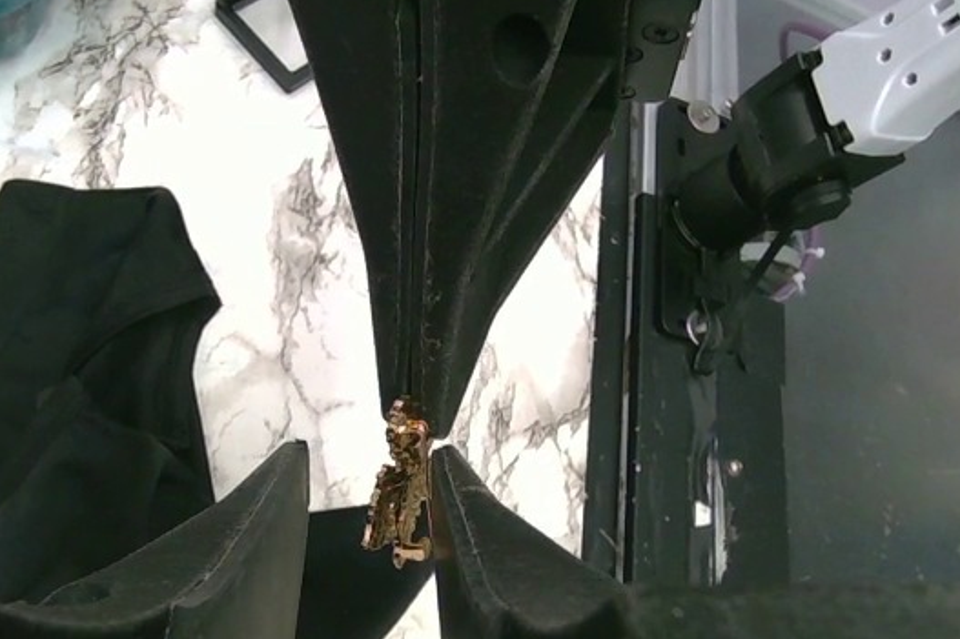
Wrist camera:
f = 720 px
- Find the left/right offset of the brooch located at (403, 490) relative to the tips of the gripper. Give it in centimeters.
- right: 0.7 cm
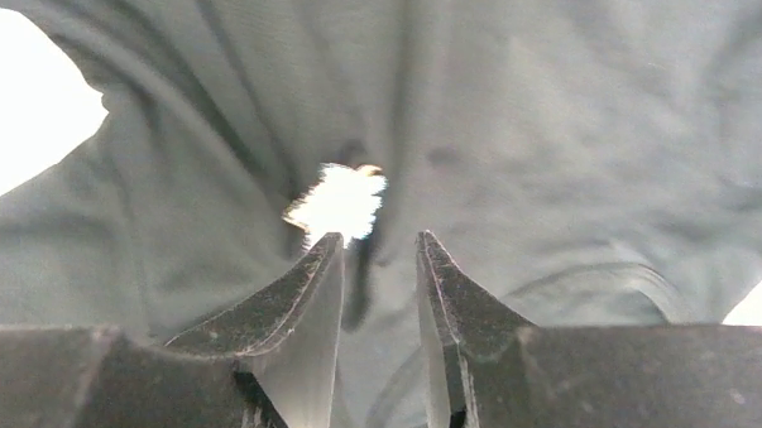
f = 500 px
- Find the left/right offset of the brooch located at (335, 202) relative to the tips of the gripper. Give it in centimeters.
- left: 1.8 cm
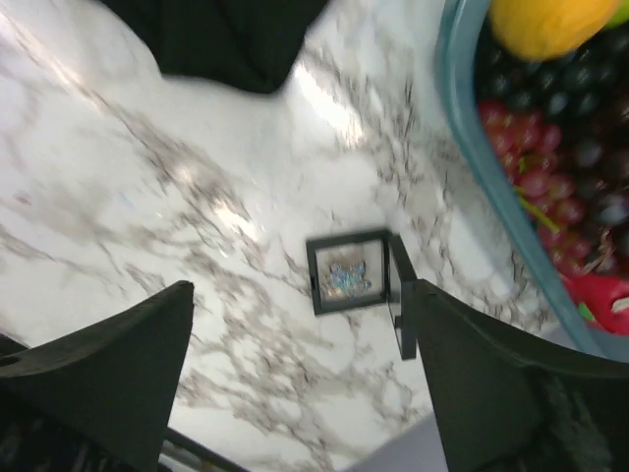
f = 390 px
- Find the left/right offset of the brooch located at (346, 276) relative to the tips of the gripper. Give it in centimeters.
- right: 3.1 cm
